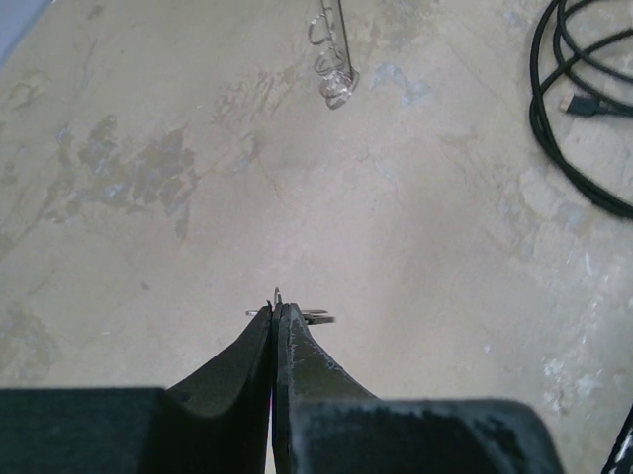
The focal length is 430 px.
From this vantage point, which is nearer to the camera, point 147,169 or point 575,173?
point 575,173

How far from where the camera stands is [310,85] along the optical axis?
16.12 inches

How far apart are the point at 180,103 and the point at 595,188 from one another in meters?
0.379

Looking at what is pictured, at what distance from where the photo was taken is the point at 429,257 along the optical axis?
0.345 m

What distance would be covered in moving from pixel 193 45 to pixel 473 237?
345 mm

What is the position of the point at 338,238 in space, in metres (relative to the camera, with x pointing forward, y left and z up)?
(0.362, -0.018, -0.001)

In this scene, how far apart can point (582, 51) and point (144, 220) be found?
16.02 inches

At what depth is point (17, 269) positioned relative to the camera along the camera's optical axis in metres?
0.408

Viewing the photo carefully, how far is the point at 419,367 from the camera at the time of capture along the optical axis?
0.322 metres

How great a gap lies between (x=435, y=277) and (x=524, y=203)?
0.093 metres

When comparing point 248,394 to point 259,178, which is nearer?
point 248,394

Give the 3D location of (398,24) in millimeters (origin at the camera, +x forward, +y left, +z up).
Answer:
(412, -78, 205)

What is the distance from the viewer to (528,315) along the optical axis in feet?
1.050

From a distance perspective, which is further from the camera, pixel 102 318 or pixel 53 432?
pixel 102 318

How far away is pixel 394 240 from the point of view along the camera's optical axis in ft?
1.159

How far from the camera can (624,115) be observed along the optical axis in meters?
0.341

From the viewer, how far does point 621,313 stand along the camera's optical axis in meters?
0.310
